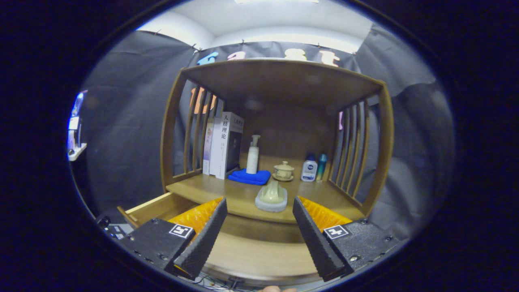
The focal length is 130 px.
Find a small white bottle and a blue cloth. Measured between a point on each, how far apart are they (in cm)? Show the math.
Small white bottle: at (309, 170), depth: about 52.5 cm
Blue cloth: at (258, 179), depth: about 45.6 cm
Difference across the image: about 21.3 cm
Depth difference = 52.5 - 45.6 = 6.9 cm
Total distance = sqrt(difference across the image^2 + depth difference^2) = sqrt(21.3^2 + 6.9^2) = 22.4 cm
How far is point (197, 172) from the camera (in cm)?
43.7
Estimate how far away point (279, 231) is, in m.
0.309
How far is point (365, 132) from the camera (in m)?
0.308
